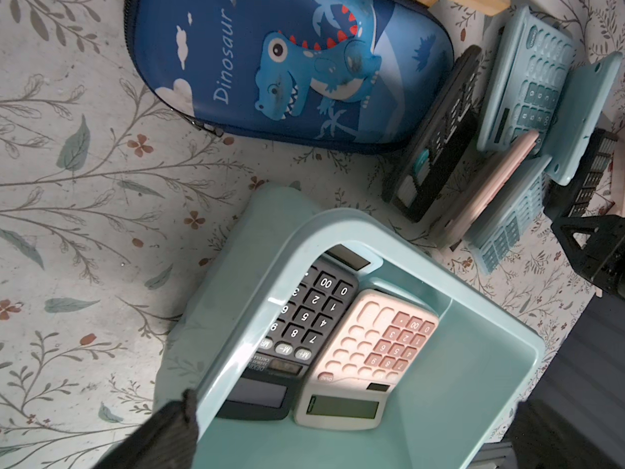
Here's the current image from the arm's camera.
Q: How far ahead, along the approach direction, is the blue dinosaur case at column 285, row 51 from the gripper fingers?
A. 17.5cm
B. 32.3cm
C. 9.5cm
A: A.
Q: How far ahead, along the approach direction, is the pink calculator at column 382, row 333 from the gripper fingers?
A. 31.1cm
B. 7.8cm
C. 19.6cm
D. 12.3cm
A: C.
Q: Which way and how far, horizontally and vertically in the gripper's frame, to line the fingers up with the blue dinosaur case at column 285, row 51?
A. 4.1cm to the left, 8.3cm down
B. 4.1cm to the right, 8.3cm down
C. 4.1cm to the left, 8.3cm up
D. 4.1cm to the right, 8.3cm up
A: C.
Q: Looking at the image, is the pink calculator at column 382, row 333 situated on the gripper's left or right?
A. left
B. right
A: B.
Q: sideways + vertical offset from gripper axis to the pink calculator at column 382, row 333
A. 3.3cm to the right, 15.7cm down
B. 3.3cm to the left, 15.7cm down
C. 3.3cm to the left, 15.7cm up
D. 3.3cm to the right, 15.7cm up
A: A.
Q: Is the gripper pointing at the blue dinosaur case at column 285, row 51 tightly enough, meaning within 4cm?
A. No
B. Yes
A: A.
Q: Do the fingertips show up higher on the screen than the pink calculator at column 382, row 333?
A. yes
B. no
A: B.
